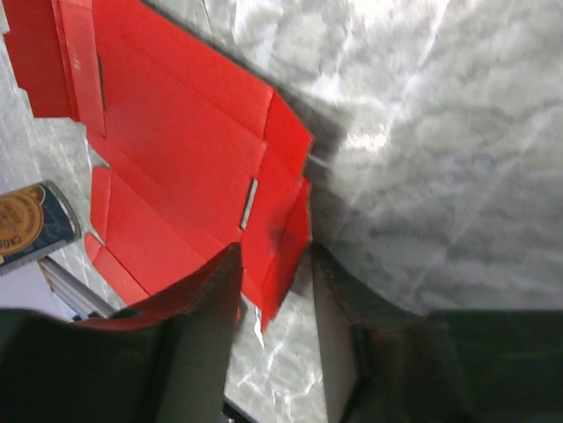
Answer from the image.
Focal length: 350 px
What depth does the camera see the spot at (362, 125) at? (in inches) Tell me briefly.
Roughly 4.5 in from the viewpoint.
Which is nearer in depth, the spot at (324, 342) or the spot at (211, 69)? Tell me briefly.
It looks like the spot at (324, 342) is nearer.
Give the depth of the spot at (356, 157) relative to the camera. (in inches) Tell me briefly.
I'd say 4.7 in.
How far is it from the spot at (362, 125) over to the spot at (18, 24)? (in inches) Tell me briefly.
Best guess: 7.7 in.
For this image, is the camera closer to the spot at (376, 315) or not, when compared with the spot at (18, 24)? Answer yes or no.
Yes
camera to the spot at (195, 299) distance pls
(in inches) Tell me briefly.
That's 3.4 in.
I need the actual distance from the spot at (376, 315) to the spot at (324, 342), not the on-screen one. (in inches) Tell me briefly.
That's roughly 1.4 in.
